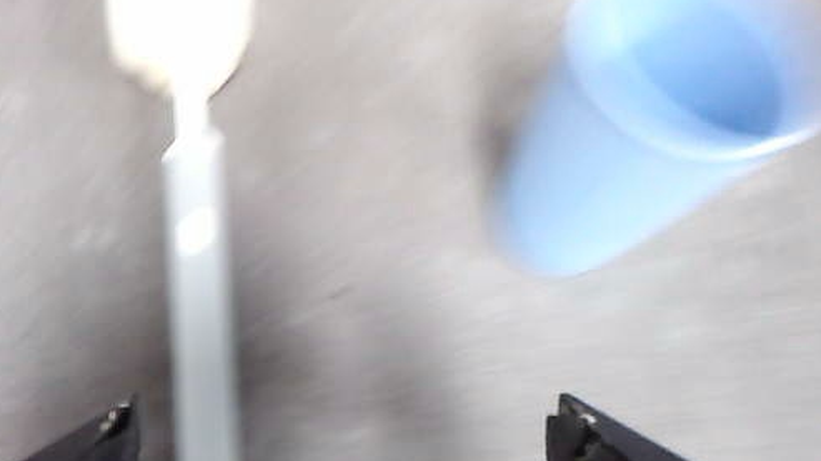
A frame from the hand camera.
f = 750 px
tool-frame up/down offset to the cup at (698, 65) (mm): up by 45
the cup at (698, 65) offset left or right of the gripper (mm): right by 129
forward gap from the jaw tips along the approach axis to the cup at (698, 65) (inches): 7
